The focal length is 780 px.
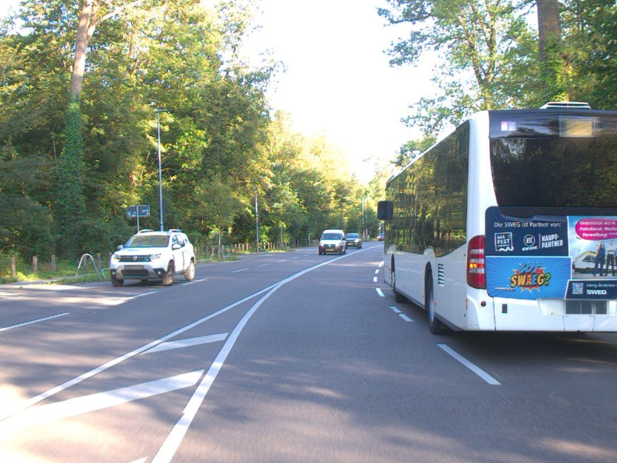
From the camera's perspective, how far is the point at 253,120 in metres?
65.3

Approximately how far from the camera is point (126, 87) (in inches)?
2006

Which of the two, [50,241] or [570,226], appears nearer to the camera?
[570,226]

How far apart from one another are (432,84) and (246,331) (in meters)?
52.9

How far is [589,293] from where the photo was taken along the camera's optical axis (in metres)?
8.15

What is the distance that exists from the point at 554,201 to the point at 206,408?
4.11 m

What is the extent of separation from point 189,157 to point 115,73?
9.80 m

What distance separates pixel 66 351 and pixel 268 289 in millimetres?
11852

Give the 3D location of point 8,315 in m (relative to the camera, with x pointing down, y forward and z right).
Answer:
(1.60, 16.00, -6.04)

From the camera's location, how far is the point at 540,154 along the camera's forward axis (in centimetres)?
820

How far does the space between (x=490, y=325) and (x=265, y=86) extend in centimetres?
5905

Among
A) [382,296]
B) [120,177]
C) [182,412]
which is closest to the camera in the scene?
[182,412]

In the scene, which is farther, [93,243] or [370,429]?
[93,243]

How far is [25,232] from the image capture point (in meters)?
38.6

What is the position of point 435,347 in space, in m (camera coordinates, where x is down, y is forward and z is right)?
(1.54, 10.75, 1.76)

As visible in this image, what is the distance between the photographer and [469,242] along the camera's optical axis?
29.9 feet

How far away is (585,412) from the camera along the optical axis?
22.0 feet

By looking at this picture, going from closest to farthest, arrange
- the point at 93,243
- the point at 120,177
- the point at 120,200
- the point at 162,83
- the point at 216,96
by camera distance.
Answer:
the point at 93,243 < the point at 120,200 < the point at 120,177 < the point at 162,83 < the point at 216,96

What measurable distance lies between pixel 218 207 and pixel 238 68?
1902 centimetres

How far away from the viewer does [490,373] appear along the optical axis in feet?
28.6

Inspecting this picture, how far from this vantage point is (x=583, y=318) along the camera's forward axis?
8.14 m

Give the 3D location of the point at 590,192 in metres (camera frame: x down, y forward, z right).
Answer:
(-0.40, 8.14, 2.97)

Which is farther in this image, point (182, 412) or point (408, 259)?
point (408, 259)
